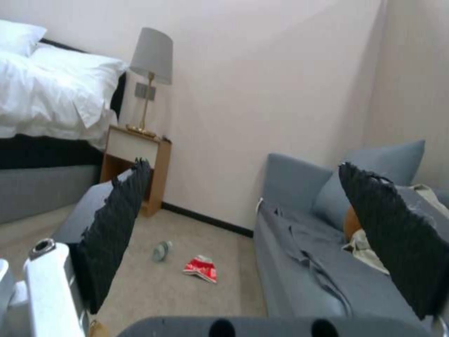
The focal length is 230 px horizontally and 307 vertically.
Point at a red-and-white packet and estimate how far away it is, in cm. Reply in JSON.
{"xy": [201, 267], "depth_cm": 116.3}
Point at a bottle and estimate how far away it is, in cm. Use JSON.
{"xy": [161, 251], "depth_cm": 116.3}
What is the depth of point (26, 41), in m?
1.818
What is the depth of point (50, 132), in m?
1.185
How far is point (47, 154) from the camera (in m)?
1.255
